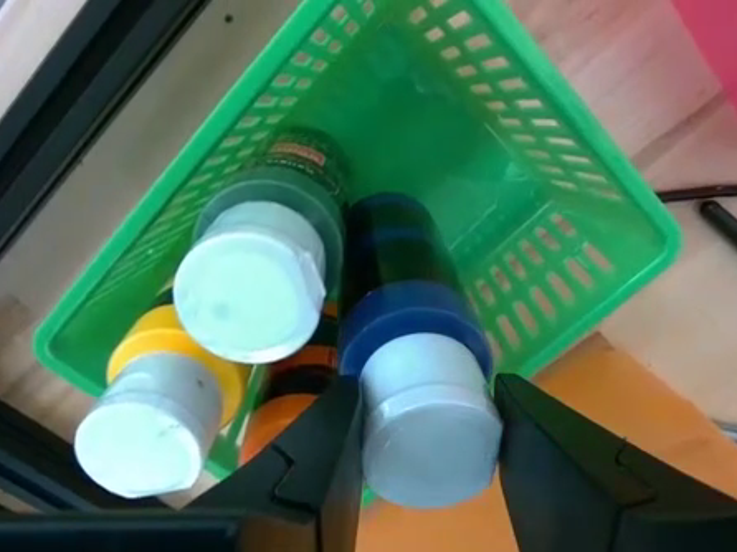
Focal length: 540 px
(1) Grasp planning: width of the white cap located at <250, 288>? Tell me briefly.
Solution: About 3 cm across.
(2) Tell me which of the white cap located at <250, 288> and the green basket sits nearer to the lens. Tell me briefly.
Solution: The white cap is nearer.
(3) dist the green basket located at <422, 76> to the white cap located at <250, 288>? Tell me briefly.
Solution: approx 11 cm
